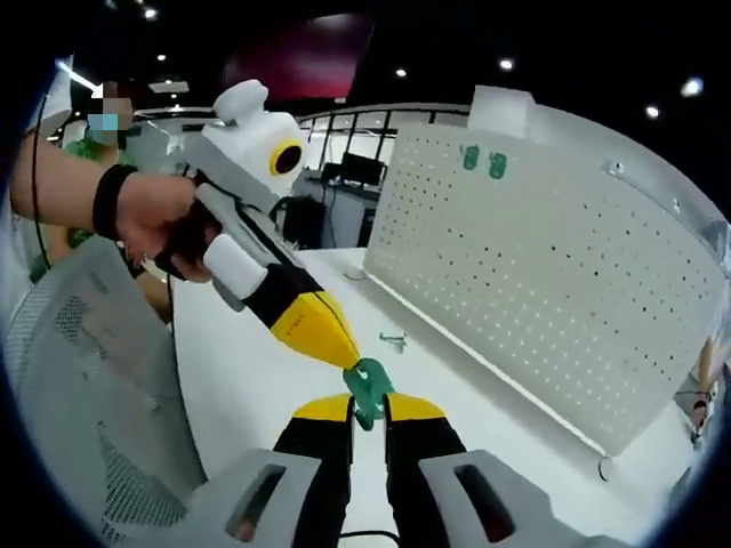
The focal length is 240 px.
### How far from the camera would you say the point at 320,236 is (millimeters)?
About 2678 millimeters.

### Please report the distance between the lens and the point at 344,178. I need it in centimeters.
About 270.6 centimeters.

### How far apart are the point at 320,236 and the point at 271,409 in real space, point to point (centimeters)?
About 258.5 centimeters.

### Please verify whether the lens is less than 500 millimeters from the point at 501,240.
Yes.

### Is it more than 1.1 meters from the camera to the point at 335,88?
No.

